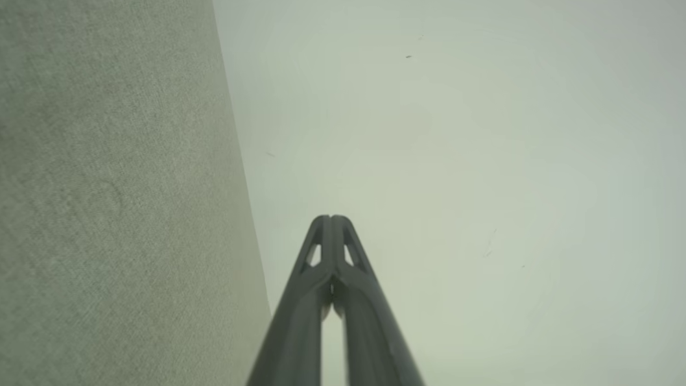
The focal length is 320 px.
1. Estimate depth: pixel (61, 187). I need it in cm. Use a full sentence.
The distance from the camera to pixel (61, 187) is 13.2 cm.
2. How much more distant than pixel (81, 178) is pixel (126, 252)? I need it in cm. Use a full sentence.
The distance from the camera to pixel (126, 252) minus the distance to pixel (81, 178) comes out to 3.0 cm.
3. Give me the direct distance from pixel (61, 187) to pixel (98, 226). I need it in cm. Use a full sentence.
The distance of pixel (61, 187) from pixel (98, 226) is about 2.9 cm.
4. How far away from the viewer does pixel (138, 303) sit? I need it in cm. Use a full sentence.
In camera coordinates, pixel (138, 303) has a depth of 18.2 cm.
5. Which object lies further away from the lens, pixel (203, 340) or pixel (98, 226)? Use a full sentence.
Between pixel (98, 226) and pixel (203, 340), the one that lies farther from the camera is pixel (203, 340).
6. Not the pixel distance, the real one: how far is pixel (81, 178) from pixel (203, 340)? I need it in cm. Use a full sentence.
The distance separating pixel (81, 178) and pixel (203, 340) is roughly 19.2 cm.
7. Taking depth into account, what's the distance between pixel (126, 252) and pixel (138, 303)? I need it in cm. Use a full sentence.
In the real scene, pixel (126, 252) and pixel (138, 303) are separated by 3.6 cm, point to point.
